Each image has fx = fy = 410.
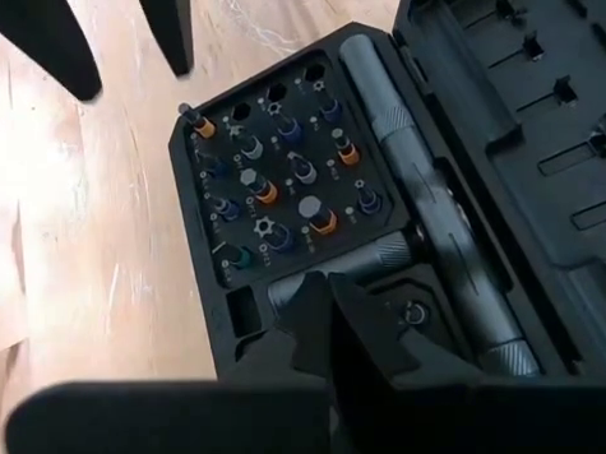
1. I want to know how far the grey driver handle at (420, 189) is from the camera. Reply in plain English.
The depth of the grey driver handle at (420, 189) is 0.125 meters.
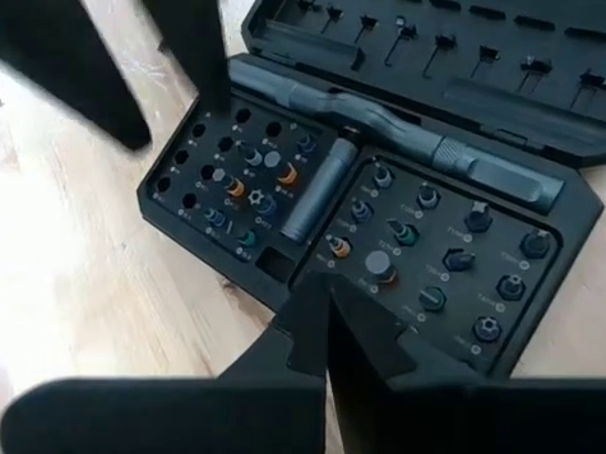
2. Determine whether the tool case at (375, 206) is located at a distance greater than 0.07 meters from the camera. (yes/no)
Yes
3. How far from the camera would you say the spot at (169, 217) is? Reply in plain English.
The distance between the lens and the spot at (169, 217) is 0.178 meters.
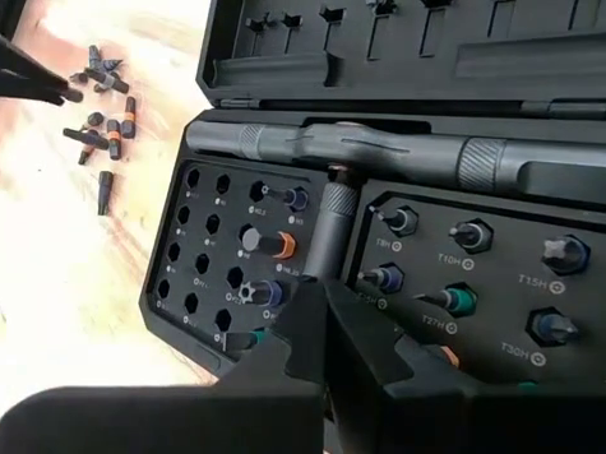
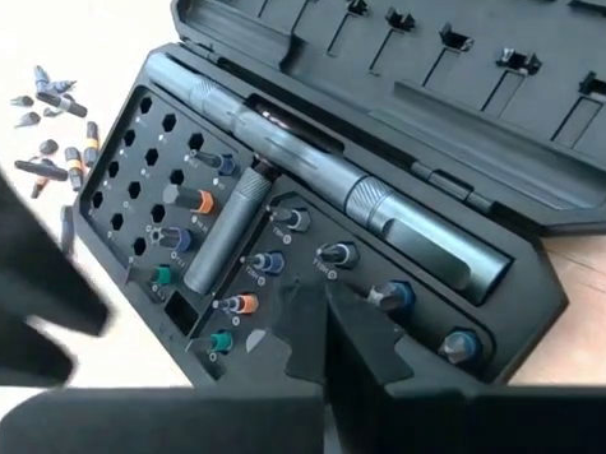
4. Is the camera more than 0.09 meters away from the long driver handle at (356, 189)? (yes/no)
Yes
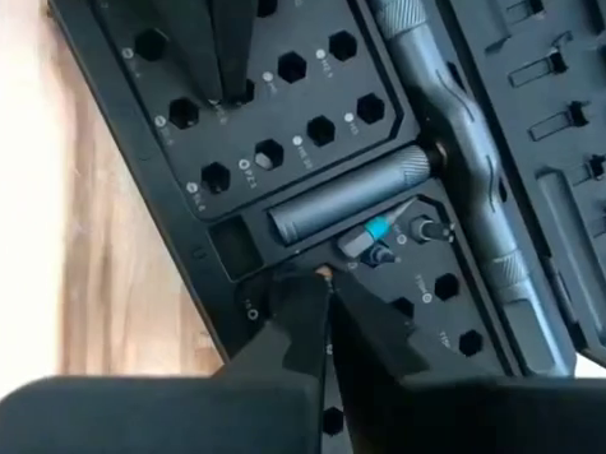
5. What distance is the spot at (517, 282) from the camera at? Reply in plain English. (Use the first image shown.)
In camera coordinates, the spot at (517, 282) has a depth of 0.112 meters.
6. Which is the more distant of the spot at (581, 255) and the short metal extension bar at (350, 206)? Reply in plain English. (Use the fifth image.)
Of the spot at (581, 255) and the short metal extension bar at (350, 206), the more remote from the camera is the spot at (581, 255).
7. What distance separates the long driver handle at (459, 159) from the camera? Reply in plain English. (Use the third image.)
The picture puts the long driver handle at (459, 159) at a depth of 0.101 meters.
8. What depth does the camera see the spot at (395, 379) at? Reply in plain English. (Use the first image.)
Relative to the camera, the spot at (395, 379) sits at a depth of 0.059 meters.
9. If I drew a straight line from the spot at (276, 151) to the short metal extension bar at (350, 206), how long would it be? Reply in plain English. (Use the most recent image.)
The actual distance between the spot at (276, 151) and the short metal extension bar at (350, 206) is close to 0.026 meters.
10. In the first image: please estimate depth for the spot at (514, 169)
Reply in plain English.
The spot at (514, 169) is at a depth of 0.125 meters.
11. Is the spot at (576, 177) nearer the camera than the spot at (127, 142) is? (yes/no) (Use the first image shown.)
Yes
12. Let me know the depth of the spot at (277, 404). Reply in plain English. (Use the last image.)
As far as I can tell, the spot at (277, 404) is 0.035 meters from the camera.
